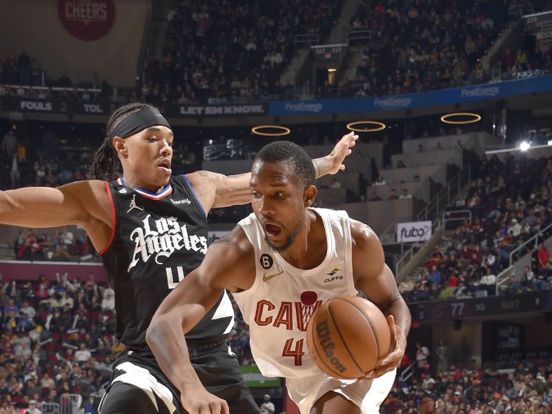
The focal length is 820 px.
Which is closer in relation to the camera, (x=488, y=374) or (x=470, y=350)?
(x=488, y=374)

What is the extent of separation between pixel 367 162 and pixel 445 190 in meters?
3.13

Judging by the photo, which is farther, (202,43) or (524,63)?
(202,43)

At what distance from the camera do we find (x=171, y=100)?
28.2 metres

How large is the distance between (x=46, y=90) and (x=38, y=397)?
542 inches

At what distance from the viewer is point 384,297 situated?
13.5 ft

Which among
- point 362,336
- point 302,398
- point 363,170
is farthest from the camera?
point 363,170

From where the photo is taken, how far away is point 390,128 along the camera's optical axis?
2834 cm

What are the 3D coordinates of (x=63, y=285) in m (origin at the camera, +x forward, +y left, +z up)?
(21.70, 5.65, -2.08)

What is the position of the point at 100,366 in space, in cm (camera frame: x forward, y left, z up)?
(1805, 388, -353)

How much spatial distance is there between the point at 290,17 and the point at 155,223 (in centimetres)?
2681

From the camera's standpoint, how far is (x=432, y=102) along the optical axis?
26.1 meters

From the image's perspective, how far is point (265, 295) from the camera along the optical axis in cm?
402

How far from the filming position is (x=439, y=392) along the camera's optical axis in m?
17.1

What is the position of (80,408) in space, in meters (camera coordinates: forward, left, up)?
(16.06, 3.84, -3.95)

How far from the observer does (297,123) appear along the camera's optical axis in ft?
93.6

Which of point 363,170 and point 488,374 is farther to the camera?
point 363,170

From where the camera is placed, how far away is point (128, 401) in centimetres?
400

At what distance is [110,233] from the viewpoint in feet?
15.1

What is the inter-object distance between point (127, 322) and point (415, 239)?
19453mm

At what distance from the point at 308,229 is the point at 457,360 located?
19280 millimetres

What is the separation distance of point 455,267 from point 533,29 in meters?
9.63

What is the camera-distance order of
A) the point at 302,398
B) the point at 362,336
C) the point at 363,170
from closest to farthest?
the point at 362,336 → the point at 302,398 → the point at 363,170
